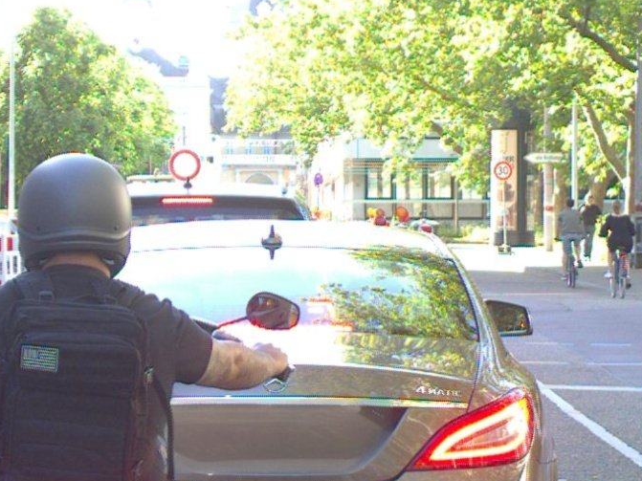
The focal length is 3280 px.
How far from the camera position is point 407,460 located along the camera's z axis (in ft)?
32.6

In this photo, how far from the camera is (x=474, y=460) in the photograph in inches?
393

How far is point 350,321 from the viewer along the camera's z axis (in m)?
10.2

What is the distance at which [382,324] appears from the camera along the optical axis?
1084 cm

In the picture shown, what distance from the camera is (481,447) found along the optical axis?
10096 mm
